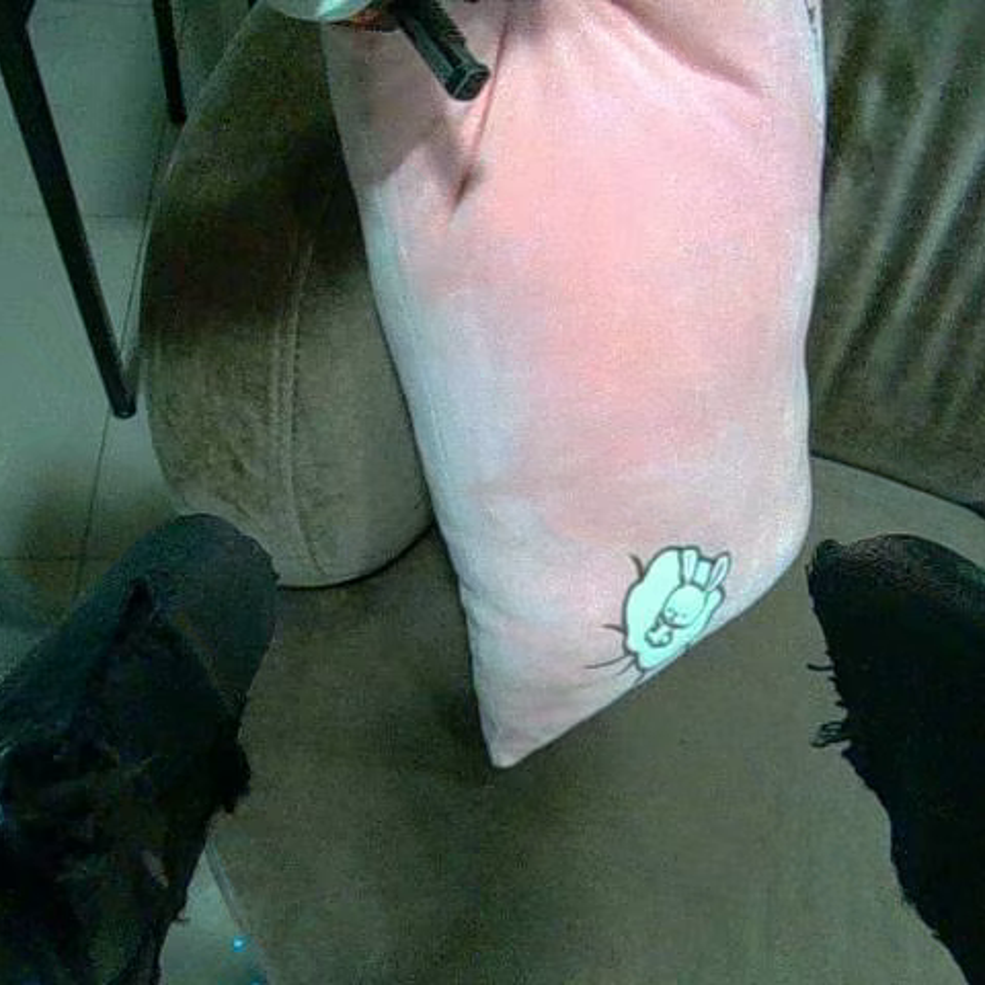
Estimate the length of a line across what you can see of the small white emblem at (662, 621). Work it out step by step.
Physical size ≈ 7.4 cm
Edges: (640, 671), (697, 548)
Apparent size = √((697 - 640)² + (671 - 548)²) = 136 px
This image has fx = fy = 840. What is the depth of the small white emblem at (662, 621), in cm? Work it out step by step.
Distance from the camera = focal length × physical size / apparent size = 840 × 7.4 / 136 = 45.7 cm
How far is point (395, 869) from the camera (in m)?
0.448
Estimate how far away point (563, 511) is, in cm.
38.7
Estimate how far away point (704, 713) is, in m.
0.496
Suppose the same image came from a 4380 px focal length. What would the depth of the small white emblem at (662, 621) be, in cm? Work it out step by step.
Distance from the camera = focal length × physical size / apparent size = 4380 × 7.4 / 136 = 238.3 cm
